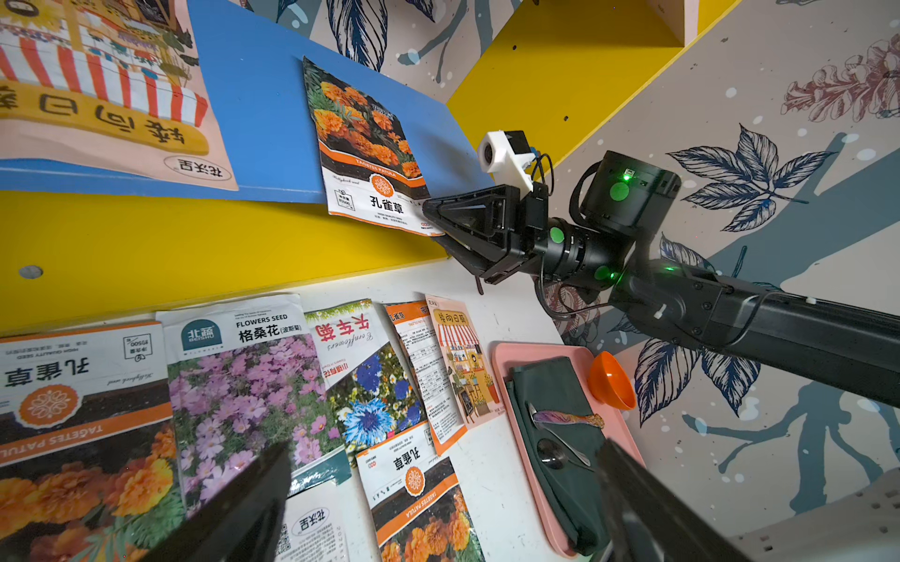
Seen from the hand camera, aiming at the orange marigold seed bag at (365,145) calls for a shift up.
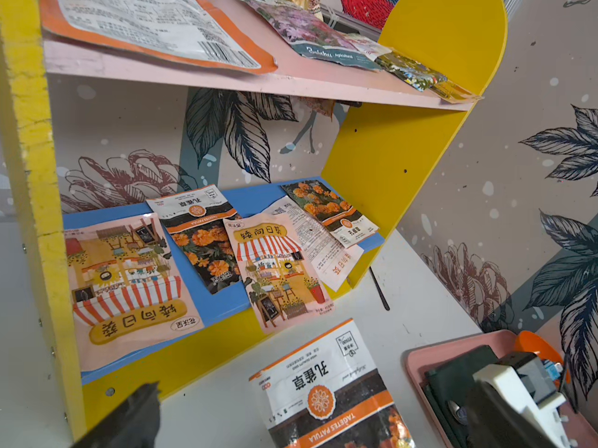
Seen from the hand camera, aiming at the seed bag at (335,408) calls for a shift down.
